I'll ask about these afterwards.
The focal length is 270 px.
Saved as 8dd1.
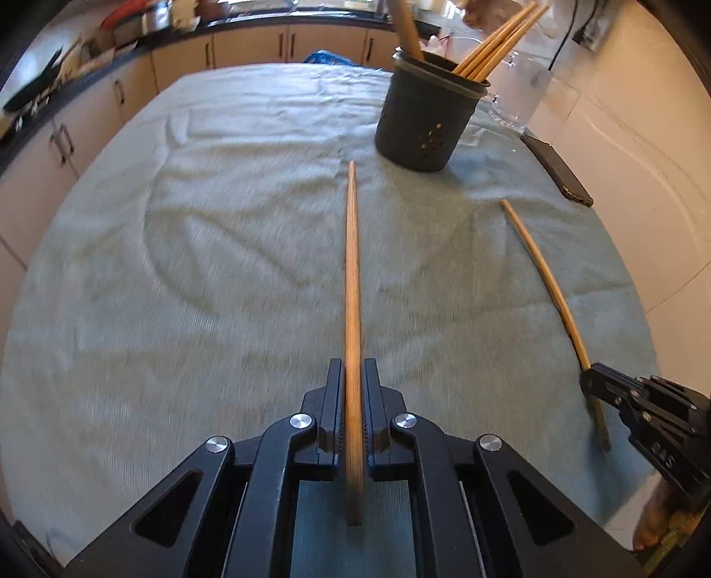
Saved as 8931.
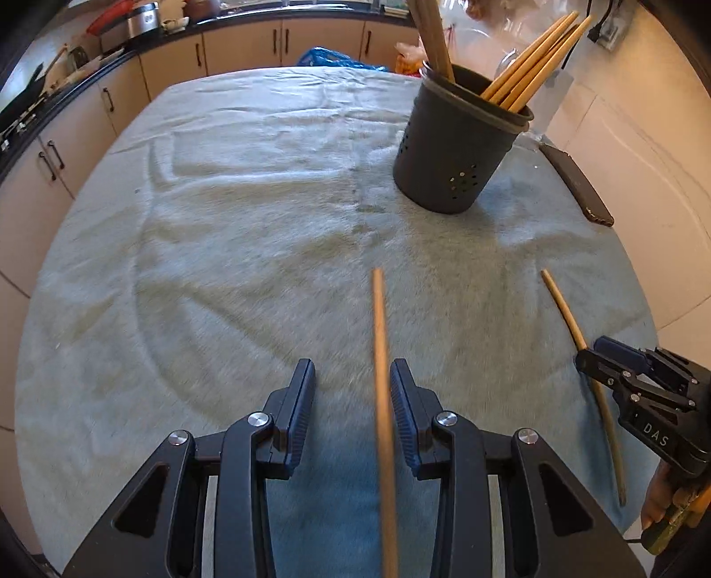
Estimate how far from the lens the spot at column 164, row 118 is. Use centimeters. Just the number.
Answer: 23.7
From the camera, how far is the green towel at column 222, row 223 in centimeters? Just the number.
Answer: 16.8
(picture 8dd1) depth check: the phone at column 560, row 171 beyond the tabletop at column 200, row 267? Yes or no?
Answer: yes
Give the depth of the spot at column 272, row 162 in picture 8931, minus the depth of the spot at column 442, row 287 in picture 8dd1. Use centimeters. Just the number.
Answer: 3.7
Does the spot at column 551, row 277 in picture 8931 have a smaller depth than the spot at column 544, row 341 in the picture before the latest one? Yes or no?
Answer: no
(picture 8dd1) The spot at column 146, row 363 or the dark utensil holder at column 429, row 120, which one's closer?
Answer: spot at column 146, row 363
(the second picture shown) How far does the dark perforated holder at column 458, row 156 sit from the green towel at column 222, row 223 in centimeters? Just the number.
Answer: 16.3
